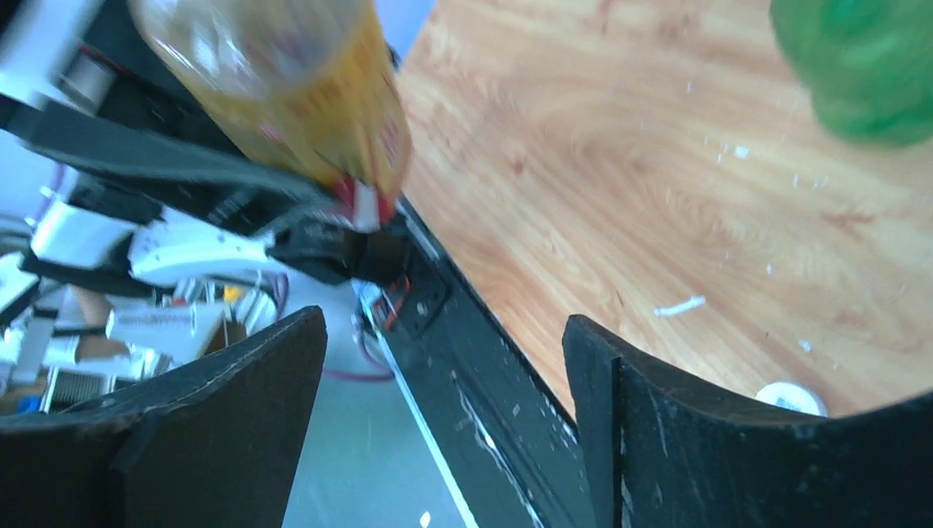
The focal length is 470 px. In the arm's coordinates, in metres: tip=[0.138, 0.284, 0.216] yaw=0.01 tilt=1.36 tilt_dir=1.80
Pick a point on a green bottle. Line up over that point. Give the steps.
Green bottle: at (853, 76)
Where the gripper would land: (706, 379)
Error right in the picture ≈ 0.111 m
Error up in the picture ≈ 0.108 m
Picture right, in the arm's axes = (cos(yaw), sin(yaw)) = (cos(0.01), sin(0.01)) = (1.000, 0.010)
Picture up, in the arm's axes = (-sin(yaw), cos(yaw)) = (-0.010, 1.000)
Move = error right × picture right + error up × picture up = 0.111 × (1.000, 0.010) + 0.108 × (-0.010, 1.000) = (0.110, 0.109) m
New position = tip + move = (0.138, 0.284) + (0.110, 0.109) = (0.248, 0.393) m
Distance to move = √(0.110² + 0.109²) = 0.155 m
Lined up already (within 0.02 m)? 0.155 ≥ 0.02, so no
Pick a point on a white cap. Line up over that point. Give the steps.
White cap: at (786, 395)
Where the gripper would land: (706, 379)
Error right in the picture ≈ 0.039 m
Error up in the picture ≈ -0.013 m
Picture right, in the arm's axes = (cos(yaw), sin(yaw)) = (cos(0.01), sin(0.01)) = (1.000, 0.010)
Picture up, in the arm's axes = (-sin(yaw), cos(yaw)) = (-0.010, 1.000)
Move = error right × picture right + error up × picture up = 0.039 × (1.000, 0.010) + (-0.013) × (-0.010, 1.000) = (0.039, -0.013) m
New position = tip + move = (0.138, 0.284) + (0.039, -0.013) = (0.177, 0.271) m
Distance to move = √(0.039² + (-0.013)²) = 0.041 m
Lined up already (within 0.02 m)? 0.041 ≥ 0.02, so no
